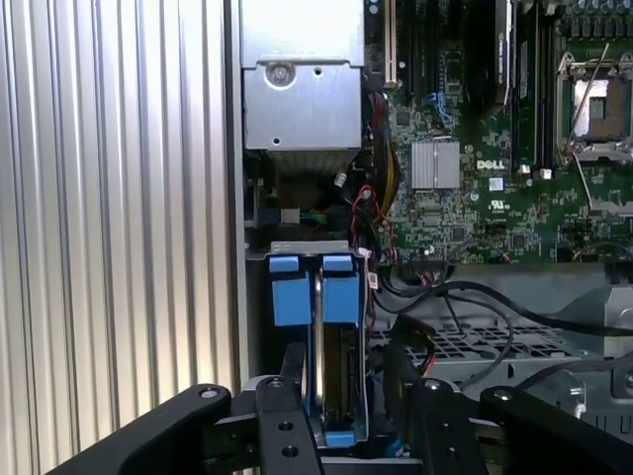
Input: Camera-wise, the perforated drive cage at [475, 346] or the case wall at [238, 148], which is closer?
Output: Should be the case wall.
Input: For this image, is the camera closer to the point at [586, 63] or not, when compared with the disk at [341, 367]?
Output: No.
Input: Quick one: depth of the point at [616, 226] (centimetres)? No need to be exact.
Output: 37 cm, roughly.
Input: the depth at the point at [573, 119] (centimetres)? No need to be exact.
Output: I'd say 35 cm.
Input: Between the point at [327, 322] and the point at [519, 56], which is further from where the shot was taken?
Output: The point at [519, 56] is further.
